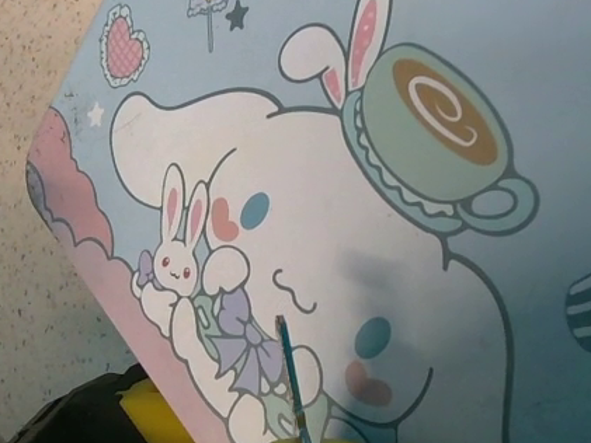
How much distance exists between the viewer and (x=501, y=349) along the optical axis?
0.08m

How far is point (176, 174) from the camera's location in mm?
124

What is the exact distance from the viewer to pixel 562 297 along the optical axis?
77 millimetres

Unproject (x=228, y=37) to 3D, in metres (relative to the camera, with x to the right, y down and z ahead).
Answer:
(-0.014, -0.038, 0.117)

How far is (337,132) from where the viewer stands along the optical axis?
0.10 metres

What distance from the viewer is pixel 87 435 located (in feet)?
0.56

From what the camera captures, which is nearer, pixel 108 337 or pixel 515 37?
pixel 515 37

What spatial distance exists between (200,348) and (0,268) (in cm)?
22.7

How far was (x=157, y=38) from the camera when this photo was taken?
0.13 m

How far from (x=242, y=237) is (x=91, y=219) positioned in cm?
4.8

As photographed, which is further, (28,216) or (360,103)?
(28,216)

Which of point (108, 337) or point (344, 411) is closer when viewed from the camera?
point (344, 411)

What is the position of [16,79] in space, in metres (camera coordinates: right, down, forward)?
(-0.147, -0.075, 0.298)

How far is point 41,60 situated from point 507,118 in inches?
10.50

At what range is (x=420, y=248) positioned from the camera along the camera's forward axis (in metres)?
0.09

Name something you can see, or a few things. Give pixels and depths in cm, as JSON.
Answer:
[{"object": "key", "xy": [294, 383], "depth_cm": 9.8}]

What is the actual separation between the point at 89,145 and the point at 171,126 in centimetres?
3.0

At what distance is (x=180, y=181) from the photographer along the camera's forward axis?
0.403 feet
